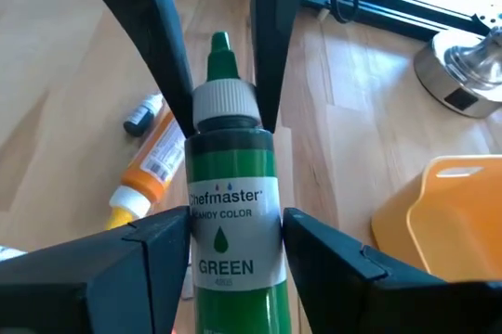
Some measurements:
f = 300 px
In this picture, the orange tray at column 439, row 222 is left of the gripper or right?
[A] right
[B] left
[A] right
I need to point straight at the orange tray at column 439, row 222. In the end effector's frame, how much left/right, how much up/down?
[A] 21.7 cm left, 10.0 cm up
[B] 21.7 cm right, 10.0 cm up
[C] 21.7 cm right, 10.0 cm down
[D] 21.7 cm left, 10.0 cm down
[C] 21.7 cm right, 10.0 cm down
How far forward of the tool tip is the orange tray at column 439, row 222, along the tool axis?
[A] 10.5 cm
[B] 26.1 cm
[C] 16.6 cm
[C] 16.6 cm
